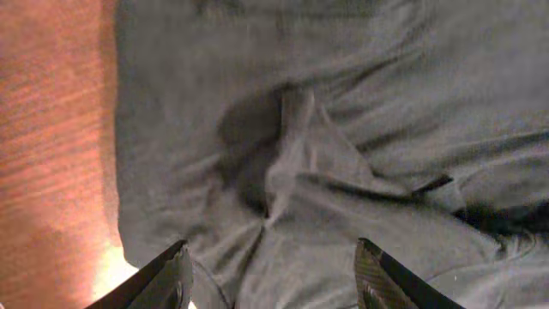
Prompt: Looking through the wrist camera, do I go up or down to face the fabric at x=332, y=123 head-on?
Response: up

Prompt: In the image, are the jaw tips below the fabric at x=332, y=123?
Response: yes

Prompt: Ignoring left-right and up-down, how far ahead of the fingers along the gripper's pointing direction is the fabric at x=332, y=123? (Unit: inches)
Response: 3.7

